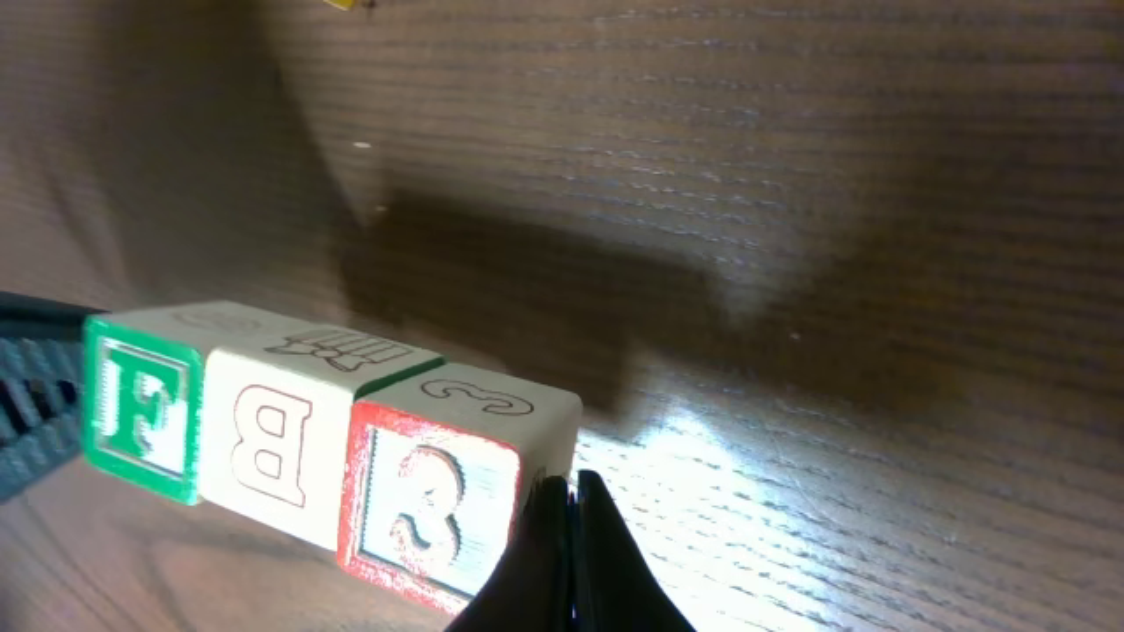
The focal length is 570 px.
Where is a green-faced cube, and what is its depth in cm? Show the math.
Position in the image: (150, 344)
Edge pixels: (131, 479), (205, 303)
Size in pixels = √((205 - 131)² + (479 - 303)²) = 191 px
Physical size ≈ 3.8 cm
Depth = focal length × physical size / size in pixels = 570 × 3.8 / 191 = 11.3 cm
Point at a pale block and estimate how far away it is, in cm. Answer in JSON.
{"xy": [466, 430], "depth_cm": 8.6}
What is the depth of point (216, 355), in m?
0.100
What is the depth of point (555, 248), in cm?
13.1
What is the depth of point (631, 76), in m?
0.119
